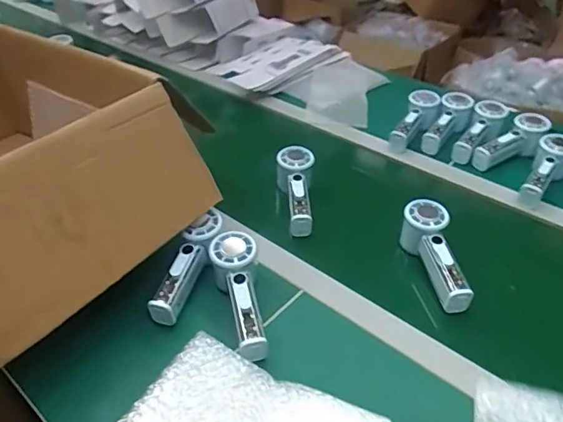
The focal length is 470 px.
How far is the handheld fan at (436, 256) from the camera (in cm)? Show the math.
Endpoints: (415, 199), (450, 313)
Physical size ≈ 15.6 cm
Size in the image = √((450 - 415)² + (313 - 199)²) = 119 px
Depth = focal length × physical size / size in the image = 470 × 15.6 / 119 = 61.6 cm
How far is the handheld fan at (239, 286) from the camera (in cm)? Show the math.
Endpoints: (230, 231), (245, 358)
Physical size ≈ 15.2 cm
Size in the image = √((245 - 230)² + (358 - 231)²) = 128 px
Depth = focal length × physical size / size in the image = 470 × 15.2 / 128 = 55.8 cm
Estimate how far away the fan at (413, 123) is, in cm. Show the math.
Endpoints: (429, 89), (398, 153)
Physical size ≈ 13.0 cm
Size in the image = √((429 - 398)² + (153 - 89)²) = 71 px
Depth = focal length × physical size / size in the image = 470 × 13.0 / 71 = 86.1 cm
